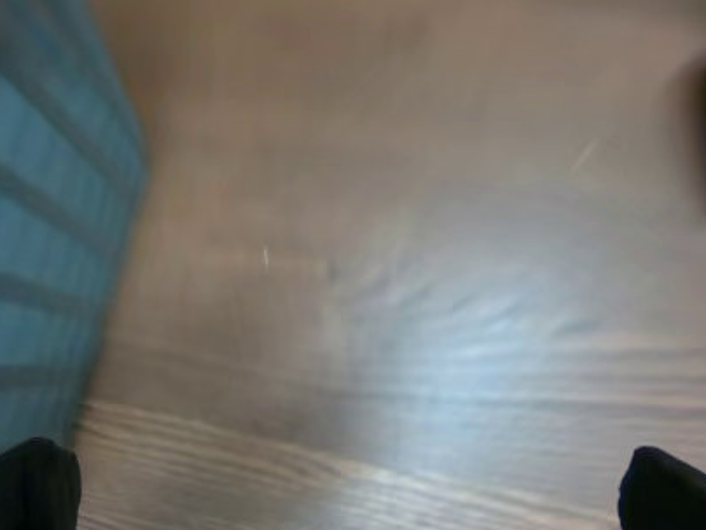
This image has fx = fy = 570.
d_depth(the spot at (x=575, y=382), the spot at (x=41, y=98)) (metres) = 0.14
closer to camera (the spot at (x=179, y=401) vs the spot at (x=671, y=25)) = spot at (x=179, y=401)
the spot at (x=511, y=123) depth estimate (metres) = 0.40
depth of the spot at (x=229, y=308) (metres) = 0.37
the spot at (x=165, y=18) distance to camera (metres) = 0.41
